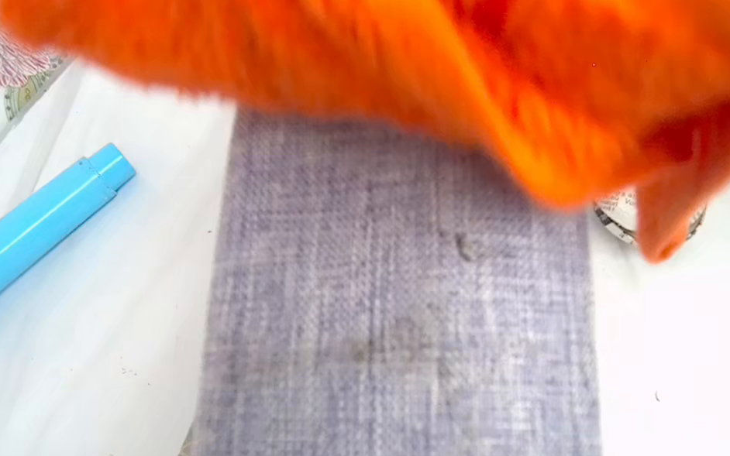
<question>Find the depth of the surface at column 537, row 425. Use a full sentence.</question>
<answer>The distance from the camera to the surface at column 537, row 425 is 66 mm.</answer>
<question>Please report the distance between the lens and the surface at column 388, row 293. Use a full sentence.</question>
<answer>The image puts the surface at column 388, row 293 at a depth of 70 mm.</answer>
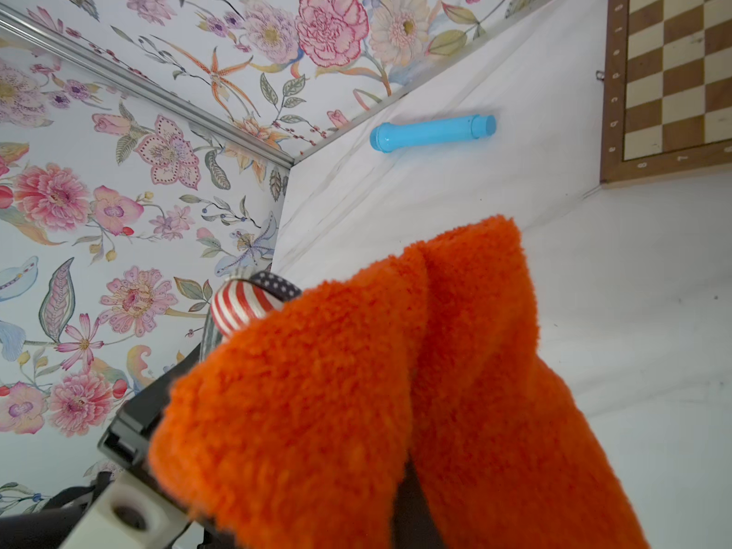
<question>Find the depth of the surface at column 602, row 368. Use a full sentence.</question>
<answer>The distance from the camera to the surface at column 602, row 368 is 287 mm.</answer>
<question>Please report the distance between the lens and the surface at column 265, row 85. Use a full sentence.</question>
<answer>The image puts the surface at column 265, row 85 at a depth of 679 mm.</answer>
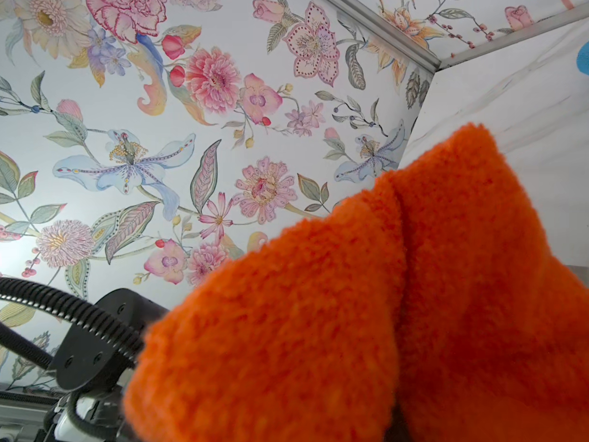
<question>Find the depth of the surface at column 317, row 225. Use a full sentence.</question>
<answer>The distance from the camera to the surface at column 317, row 225 is 73 mm.</answer>
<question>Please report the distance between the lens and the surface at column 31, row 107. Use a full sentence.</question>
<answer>The image puts the surface at column 31, row 107 at a depth of 700 mm.</answer>
